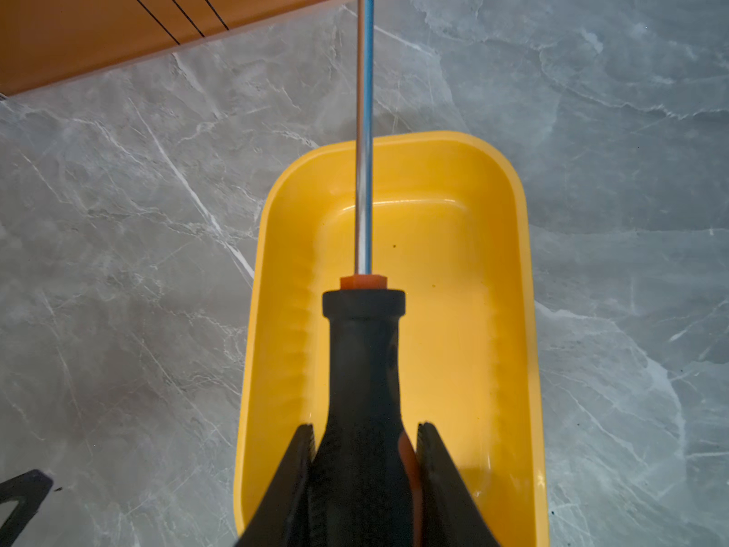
the screwdriver seen at x=364, y=360 depth estimate ... 82 mm
measured depth of pixel x=541, y=238 ... 216 mm
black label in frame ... No
